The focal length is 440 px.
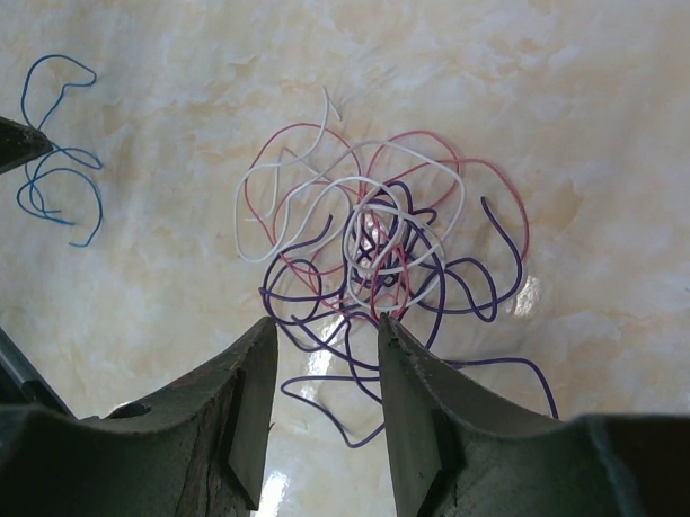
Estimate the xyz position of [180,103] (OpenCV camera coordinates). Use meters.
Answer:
(-0.119, -0.113, 0.320)

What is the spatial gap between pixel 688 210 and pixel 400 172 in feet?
0.389

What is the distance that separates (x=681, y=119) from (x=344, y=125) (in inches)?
5.92

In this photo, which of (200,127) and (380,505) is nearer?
(380,505)

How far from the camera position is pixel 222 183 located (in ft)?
0.953

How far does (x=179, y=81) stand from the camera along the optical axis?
0.323 metres

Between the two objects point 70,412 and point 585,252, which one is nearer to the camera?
point 585,252

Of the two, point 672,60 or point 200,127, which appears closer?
point 672,60

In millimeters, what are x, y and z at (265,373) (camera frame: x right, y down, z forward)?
(-21, 30, 115)

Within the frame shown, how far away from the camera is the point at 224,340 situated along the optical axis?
278 mm

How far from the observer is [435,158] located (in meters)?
0.215

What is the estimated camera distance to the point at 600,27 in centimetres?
18.3

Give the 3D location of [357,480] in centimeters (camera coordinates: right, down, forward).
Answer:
(0.7, 11.3, 22.2)

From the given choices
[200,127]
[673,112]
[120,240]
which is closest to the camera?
[673,112]

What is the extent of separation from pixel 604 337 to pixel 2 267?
1.770 ft

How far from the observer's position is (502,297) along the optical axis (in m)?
0.194

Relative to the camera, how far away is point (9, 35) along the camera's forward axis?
48.5cm

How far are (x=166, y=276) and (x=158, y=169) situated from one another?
0.267ft

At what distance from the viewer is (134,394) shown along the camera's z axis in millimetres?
322

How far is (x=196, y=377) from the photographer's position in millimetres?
90

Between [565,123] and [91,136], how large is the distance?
0.371 meters

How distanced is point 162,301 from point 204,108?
139 mm

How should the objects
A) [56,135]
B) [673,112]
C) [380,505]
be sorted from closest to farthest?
1. [673,112]
2. [380,505]
3. [56,135]
